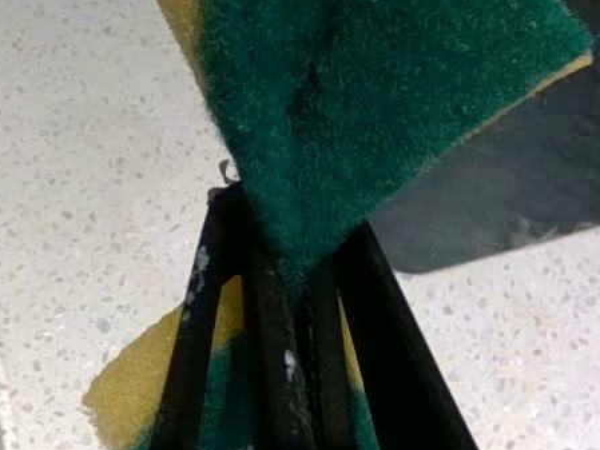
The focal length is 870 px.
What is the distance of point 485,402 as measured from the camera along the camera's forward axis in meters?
0.342

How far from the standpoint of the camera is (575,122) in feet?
2.208

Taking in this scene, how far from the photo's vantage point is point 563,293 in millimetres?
372

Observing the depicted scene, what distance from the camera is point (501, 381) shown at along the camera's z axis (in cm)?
34.9

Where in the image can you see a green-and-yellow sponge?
(365, 19)

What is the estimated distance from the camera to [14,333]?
1.149 feet
